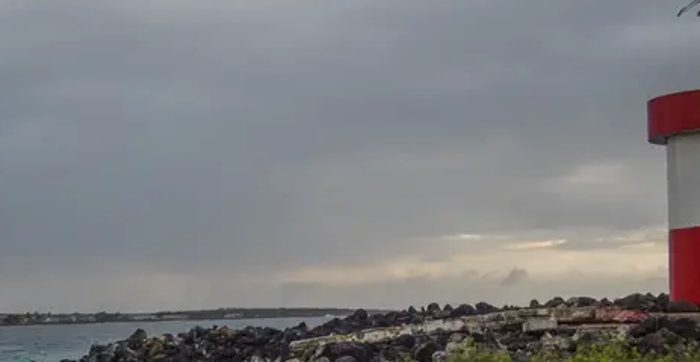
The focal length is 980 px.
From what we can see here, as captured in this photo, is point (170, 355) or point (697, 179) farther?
point (170, 355)

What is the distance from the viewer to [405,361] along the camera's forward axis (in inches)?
440

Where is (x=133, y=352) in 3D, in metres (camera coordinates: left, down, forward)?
(4.25, 3.36, 19.23)

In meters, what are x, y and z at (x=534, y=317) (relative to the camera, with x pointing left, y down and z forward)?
(-2.79, 2.06, 14.68)

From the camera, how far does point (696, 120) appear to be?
49.6ft

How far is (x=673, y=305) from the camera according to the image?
48.5 ft

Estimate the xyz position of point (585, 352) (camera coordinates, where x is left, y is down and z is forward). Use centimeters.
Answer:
(-261, 189, 1076)

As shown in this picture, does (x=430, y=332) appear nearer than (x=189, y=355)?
Yes

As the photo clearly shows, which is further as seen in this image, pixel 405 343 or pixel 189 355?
pixel 189 355

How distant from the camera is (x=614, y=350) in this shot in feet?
33.2

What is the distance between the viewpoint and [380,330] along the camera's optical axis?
1557 cm

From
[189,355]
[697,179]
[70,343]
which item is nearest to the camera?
[697,179]

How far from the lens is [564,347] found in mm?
12769

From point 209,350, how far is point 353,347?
621 centimetres

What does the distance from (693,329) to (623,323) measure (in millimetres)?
1103

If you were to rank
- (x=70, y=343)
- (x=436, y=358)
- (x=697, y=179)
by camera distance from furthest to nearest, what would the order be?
1. (x=70, y=343)
2. (x=697, y=179)
3. (x=436, y=358)

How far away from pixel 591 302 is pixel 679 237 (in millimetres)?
2112

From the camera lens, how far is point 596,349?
10654mm

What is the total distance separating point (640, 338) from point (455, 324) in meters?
3.35

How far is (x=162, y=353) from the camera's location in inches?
735

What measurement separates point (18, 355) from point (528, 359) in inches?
1567

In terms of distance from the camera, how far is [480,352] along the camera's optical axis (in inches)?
406

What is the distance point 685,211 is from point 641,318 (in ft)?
7.42
